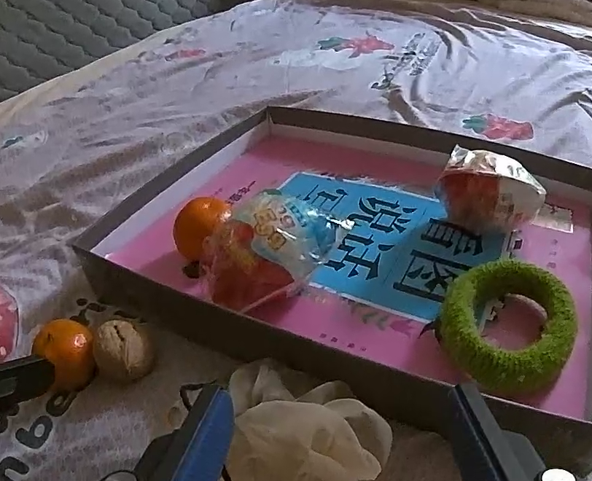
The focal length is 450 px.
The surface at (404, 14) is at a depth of 77.1 cm.
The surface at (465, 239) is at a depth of 27.0 cm.
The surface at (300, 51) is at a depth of 61.3 cm.
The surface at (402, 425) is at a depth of 17.5 cm.
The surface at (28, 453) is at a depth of 17.6 cm.
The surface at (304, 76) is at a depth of 52.8 cm.
